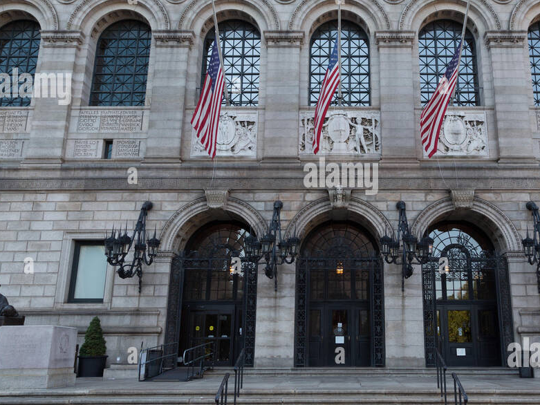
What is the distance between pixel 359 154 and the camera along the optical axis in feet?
63.8

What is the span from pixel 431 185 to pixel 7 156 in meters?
15.9

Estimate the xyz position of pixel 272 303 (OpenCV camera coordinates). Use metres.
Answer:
(0.13, 3.51, 18.33)

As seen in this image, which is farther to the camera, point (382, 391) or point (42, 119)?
point (42, 119)

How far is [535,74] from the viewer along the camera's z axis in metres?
20.1

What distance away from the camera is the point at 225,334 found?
64.3 feet

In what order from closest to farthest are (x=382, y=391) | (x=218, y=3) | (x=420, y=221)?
(x=382, y=391)
(x=420, y=221)
(x=218, y=3)

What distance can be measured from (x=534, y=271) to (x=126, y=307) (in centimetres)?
1433

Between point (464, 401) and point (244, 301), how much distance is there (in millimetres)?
10023

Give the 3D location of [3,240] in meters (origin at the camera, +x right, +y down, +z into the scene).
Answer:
(-9.44, 1.36, 20.21)

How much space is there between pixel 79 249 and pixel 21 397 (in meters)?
7.66

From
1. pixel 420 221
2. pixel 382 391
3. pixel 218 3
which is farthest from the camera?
pixel 218 3

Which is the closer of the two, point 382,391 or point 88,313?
point 382,391

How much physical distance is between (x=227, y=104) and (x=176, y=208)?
465 centimetres

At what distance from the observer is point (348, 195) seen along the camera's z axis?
741 inches

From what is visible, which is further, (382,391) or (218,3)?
(218,3)

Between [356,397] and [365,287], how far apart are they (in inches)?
290

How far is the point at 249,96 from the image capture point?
70.1 feet

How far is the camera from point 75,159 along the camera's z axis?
826 inches

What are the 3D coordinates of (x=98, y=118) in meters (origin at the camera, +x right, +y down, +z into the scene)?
(-6.52, -3.23, 21.33)

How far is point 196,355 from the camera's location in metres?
19.5

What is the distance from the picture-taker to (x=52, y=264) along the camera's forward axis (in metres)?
19.8

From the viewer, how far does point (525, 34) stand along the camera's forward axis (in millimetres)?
19757
